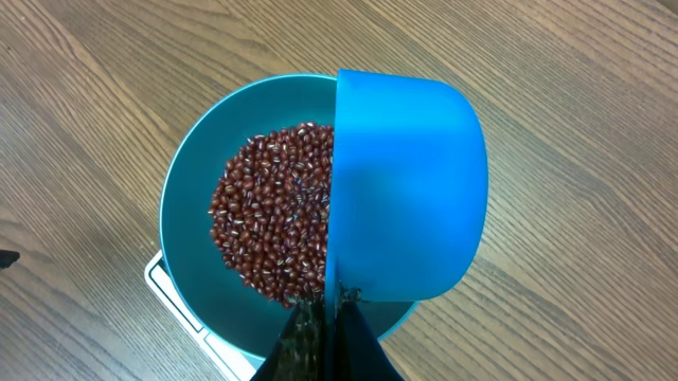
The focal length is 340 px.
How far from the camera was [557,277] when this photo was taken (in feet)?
0.903

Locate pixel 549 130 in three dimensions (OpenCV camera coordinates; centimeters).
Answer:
(18.0, -4.9, 28.8)

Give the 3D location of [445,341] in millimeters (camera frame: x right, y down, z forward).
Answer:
(89, 124, 278)

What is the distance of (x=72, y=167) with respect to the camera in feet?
1.071

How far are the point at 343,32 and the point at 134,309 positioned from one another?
315 mm

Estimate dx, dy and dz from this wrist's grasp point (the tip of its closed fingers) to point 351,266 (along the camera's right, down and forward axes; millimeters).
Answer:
(5, -12, 7)

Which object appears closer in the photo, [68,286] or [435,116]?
[435,116]

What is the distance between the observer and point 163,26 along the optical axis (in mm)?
333

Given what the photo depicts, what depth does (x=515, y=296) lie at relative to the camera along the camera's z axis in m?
0.277

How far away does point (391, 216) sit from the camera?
101 millimetres

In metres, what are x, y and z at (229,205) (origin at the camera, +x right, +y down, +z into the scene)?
(-0.076, 0.012, 0.243)

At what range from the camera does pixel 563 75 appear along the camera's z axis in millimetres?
292

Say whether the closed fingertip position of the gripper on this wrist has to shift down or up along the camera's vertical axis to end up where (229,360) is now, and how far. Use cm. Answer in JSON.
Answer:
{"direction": "down", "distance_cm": 10.5}

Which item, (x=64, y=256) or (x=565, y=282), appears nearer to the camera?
(x=565, y=282)

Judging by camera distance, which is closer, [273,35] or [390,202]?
[390,202]

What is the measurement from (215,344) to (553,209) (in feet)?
0.982

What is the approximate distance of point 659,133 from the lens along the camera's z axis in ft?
0.917

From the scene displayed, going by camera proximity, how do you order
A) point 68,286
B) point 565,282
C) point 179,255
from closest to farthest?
point 179,255 → point 565,282 → point 68,286

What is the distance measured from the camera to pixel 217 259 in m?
0.240

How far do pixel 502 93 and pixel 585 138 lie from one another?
0.251ft

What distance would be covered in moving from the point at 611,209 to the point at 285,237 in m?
0.263

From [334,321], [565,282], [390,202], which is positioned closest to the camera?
[334,321]

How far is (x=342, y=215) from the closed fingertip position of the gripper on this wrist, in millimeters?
28

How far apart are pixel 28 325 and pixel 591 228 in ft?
1.645

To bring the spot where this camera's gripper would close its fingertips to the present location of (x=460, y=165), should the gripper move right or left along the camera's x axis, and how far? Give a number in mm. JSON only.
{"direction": "right", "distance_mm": 38}

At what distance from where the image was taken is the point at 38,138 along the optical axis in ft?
1.093

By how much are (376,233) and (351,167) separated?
0.068 feet
